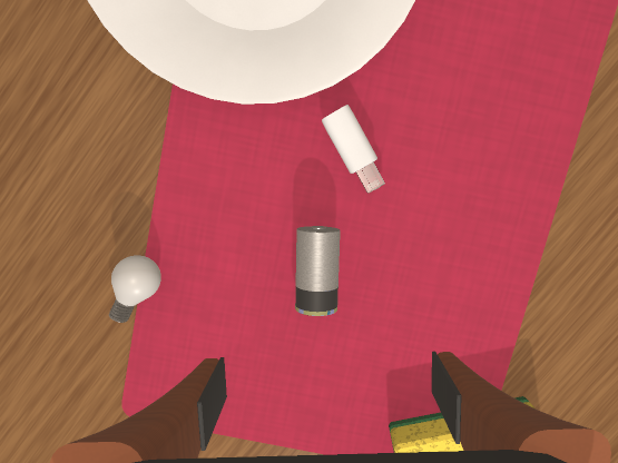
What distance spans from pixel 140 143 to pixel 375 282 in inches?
6.66

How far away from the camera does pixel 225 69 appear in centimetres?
24.6

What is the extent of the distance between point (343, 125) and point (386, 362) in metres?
0.155

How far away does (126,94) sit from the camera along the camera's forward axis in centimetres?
26.4

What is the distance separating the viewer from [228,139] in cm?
26.4

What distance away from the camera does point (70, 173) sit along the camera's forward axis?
0.272 meters

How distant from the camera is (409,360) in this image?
0.927ft

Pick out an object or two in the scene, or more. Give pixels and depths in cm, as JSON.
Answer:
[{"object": "plug", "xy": [353, 147], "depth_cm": 24.9}, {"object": "bulb", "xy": [133, 285], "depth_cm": 25.2}, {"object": "battery", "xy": [316, 271], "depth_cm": 24.9}]

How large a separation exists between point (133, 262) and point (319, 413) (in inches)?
6.10

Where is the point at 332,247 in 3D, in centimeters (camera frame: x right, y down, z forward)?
(1.4, 0.9, 24.9)

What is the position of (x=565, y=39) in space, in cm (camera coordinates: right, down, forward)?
(15.2, -11.4, 25.0)

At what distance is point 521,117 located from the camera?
0.258m

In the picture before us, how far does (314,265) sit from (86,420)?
0.634ft

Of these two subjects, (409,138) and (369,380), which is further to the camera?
(369,380)

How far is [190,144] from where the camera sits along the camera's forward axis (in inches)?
10.45

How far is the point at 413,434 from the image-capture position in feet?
0.887
